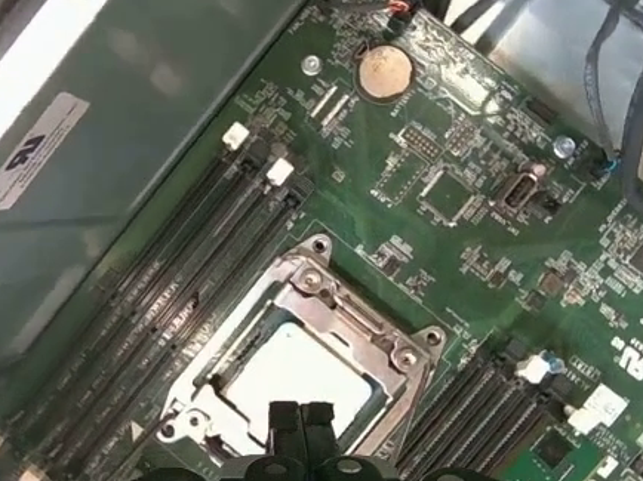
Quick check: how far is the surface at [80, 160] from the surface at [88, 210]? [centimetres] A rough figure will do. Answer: Straight line: 4 centimetres.
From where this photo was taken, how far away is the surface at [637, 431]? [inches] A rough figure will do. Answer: I'd estimate 9 inches.
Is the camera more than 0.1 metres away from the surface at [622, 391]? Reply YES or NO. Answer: YES
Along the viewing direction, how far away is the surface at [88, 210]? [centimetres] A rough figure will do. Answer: I'd say 17 centimetres.
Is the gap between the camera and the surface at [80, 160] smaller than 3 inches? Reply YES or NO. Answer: NO
